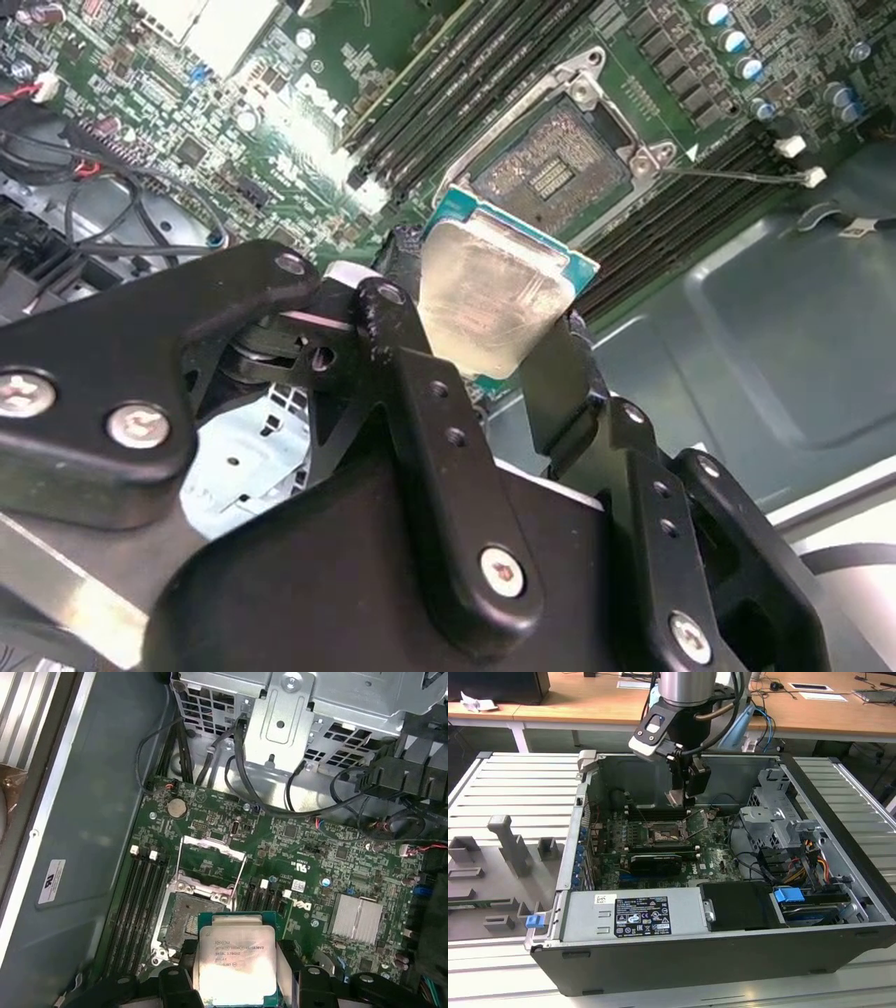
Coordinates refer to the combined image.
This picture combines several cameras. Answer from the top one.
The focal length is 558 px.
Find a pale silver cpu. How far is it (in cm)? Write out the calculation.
Position in the image: (492, 294)
Edge pixels: (420, 253), (547, 329)
Apparent size = sqrt((547 - 420)**2 + (329 - 253)**2) = 148 px
Actual size ~ 4.1 cm
Depth = focal length * actual size / apparent size = 558 * 4.1 / 148 = 15.5 cm
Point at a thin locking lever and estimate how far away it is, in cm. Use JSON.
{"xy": [727, 173], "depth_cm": 26.1}
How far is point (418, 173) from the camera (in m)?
0.27
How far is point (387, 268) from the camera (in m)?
0.13
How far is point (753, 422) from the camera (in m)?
0.22
